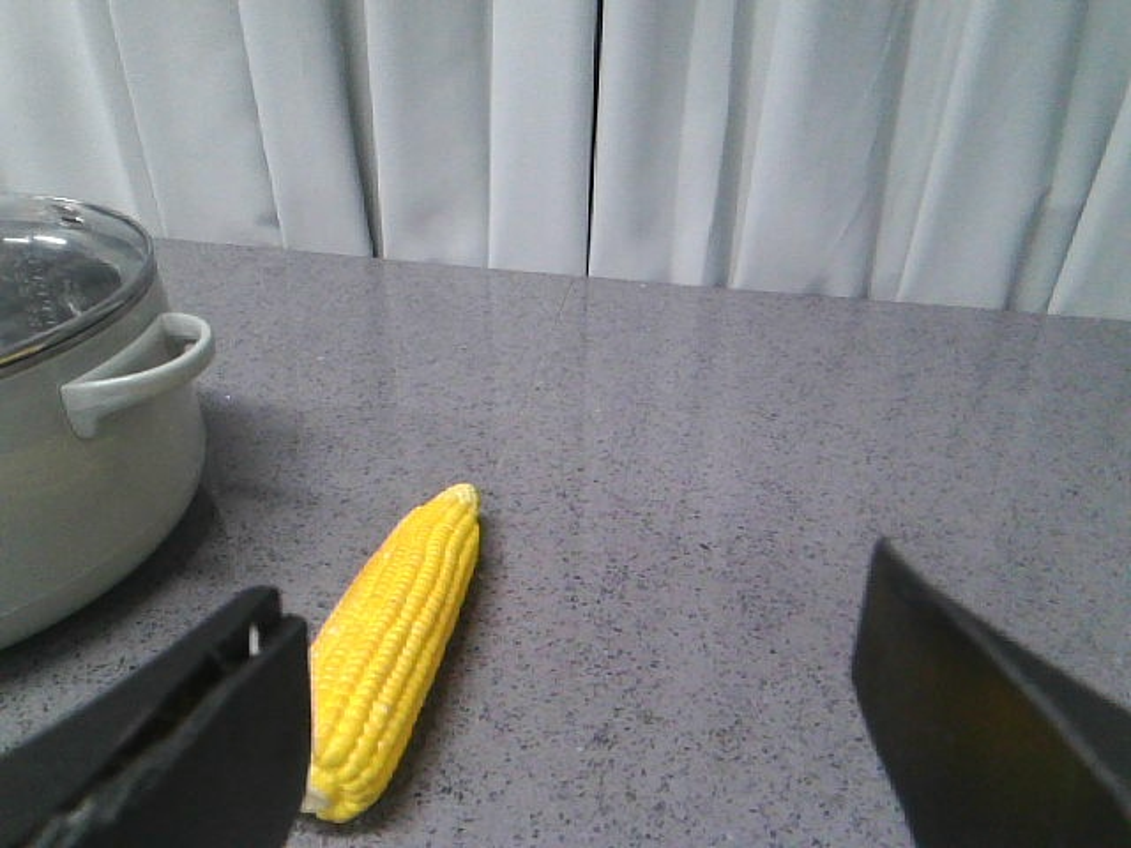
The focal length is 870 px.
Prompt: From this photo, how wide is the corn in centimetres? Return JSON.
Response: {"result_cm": 4.7}

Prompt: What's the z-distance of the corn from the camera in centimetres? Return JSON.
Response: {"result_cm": 33.4}

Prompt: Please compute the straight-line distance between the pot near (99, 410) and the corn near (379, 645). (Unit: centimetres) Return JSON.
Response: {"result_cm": 14.5}

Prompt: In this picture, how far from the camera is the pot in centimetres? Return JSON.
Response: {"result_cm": 34.8}

